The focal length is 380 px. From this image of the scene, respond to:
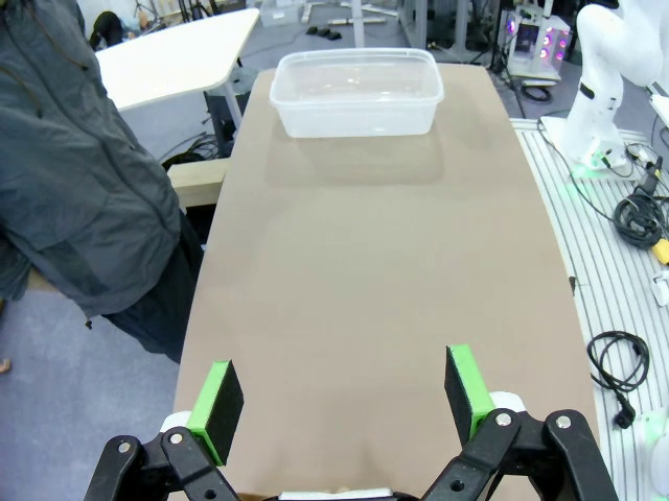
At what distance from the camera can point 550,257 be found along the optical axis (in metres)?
0.558

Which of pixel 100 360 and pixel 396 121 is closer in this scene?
pixel 396 121

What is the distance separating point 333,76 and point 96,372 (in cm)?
158.7

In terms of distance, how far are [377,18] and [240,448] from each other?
3505mm

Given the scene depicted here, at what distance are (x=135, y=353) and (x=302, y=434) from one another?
1359 mm

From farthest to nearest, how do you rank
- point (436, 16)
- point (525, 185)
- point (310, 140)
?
point (436, 16), point (310, 140), point (525, 185)

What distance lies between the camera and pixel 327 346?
513mm

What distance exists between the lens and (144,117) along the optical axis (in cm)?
248.6

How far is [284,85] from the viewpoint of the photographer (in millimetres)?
733

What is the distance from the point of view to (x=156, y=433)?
1305 mm

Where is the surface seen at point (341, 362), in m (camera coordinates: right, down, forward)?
(0.005, 0.144, 0.499)

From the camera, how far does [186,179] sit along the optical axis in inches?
65.74

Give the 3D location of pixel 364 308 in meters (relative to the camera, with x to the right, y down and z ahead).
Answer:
(0.038, 0.075, 0.539)

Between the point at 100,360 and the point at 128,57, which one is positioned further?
the point at 100,360

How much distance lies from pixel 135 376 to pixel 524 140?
66.71 inches

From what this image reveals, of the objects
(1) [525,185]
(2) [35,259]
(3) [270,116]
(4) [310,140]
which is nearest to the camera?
(2) [35,259]

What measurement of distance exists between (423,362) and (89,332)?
5.618ft

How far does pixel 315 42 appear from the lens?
2.798 m

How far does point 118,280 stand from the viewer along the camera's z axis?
60.1cm

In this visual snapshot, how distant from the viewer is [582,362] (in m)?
0.459

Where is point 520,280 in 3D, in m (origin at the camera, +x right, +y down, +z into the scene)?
(0.282, 0.037, 0.541)

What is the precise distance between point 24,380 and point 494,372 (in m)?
2.142

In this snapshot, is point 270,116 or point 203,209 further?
point 203,209
